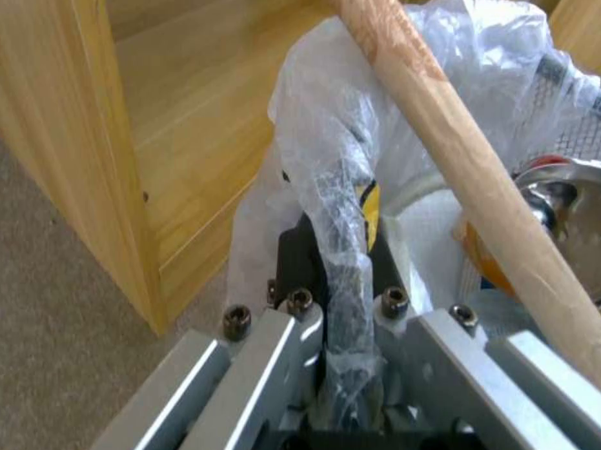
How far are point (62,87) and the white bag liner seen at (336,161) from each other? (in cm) approx. 19.7 cm
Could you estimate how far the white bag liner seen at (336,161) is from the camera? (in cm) approx. 11.9 cm
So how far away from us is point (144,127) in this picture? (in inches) approx. 15.6 in
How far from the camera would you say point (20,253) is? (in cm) approx. 37.8 cm
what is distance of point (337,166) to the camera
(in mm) approx. 119 mm
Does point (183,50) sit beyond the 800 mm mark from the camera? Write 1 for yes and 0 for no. 0
